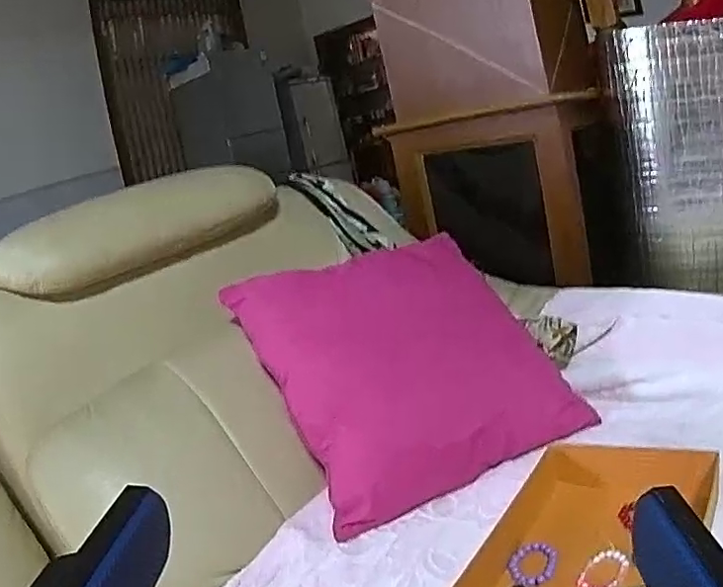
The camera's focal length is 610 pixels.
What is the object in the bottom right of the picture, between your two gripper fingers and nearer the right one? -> An open orange-brown box
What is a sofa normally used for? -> Sitting or lounging on
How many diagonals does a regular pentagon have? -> A regular pentagon has five diagonals.
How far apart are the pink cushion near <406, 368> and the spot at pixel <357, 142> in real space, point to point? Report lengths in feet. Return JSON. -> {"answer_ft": 15.6}
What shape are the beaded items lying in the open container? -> They are round, like rings.
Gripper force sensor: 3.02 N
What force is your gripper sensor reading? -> 3.02 N
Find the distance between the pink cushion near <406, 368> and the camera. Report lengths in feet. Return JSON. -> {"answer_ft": 2.4}
